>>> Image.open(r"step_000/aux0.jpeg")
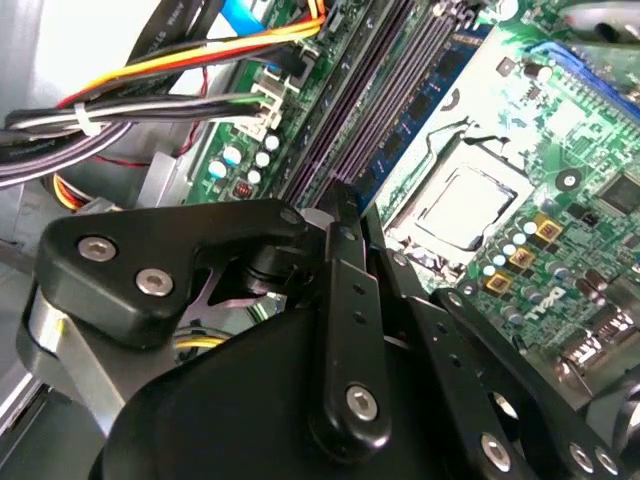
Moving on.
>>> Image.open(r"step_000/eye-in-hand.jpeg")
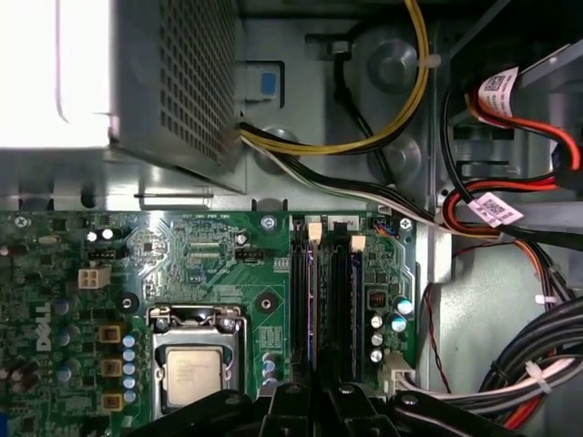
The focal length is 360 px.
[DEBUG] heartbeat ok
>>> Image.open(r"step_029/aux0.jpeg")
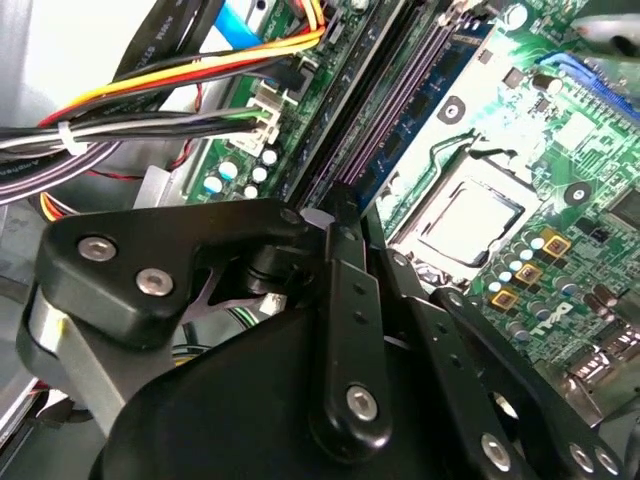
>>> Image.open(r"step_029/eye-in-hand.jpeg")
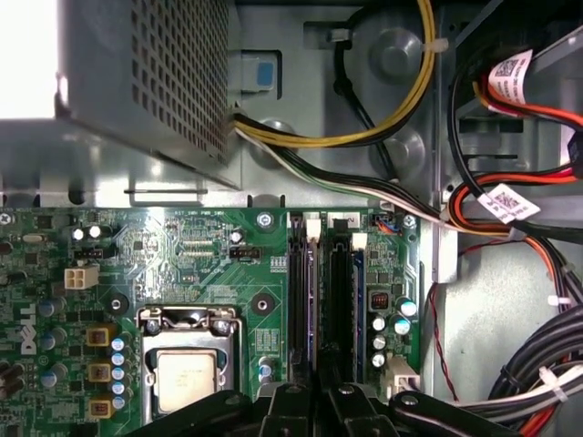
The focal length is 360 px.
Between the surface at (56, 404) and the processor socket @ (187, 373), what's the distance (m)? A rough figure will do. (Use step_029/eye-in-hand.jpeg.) around 0.07 meters
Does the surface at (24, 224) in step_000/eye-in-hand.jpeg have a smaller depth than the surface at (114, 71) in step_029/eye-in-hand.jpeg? no
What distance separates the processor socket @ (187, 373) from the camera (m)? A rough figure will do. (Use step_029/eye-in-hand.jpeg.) around 0.18 meters
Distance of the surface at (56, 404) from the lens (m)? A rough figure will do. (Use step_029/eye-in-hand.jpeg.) around 0.19 meters
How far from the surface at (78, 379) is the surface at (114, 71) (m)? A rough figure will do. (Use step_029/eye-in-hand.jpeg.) around 0.19 meters
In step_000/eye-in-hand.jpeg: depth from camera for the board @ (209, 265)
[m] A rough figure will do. around 0.19 meters
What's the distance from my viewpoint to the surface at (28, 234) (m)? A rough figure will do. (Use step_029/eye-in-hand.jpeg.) around 0.18 meters
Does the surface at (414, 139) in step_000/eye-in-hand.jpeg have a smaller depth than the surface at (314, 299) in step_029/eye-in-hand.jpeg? no
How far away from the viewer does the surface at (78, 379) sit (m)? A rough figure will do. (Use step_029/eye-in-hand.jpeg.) around 0.19 meters
